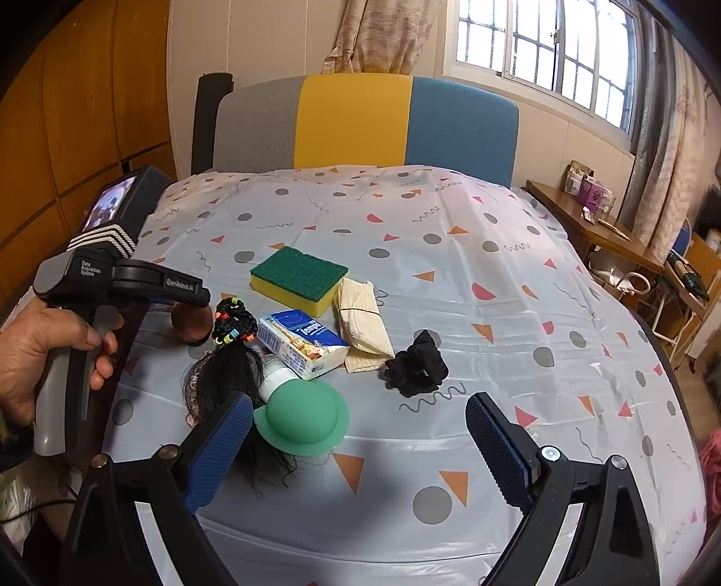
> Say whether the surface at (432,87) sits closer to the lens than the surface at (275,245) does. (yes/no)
No
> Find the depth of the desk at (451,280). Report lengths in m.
0.366
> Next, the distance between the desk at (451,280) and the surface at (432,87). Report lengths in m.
0.761
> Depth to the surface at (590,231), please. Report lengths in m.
0.582
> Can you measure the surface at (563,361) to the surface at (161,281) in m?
0.406
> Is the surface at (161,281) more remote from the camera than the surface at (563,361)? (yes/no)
No
